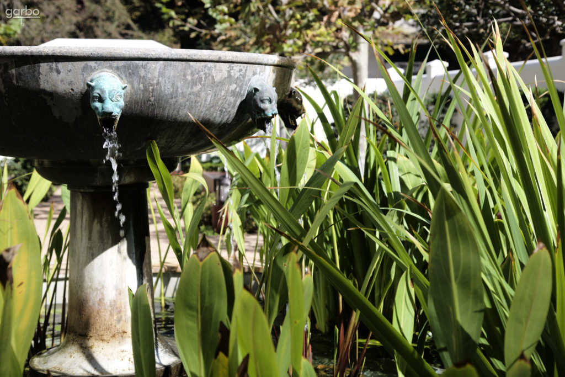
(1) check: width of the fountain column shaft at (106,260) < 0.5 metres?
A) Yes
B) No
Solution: A
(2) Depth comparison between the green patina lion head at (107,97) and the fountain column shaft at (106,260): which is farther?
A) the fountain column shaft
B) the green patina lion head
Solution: A
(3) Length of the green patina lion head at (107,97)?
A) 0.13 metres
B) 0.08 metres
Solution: A
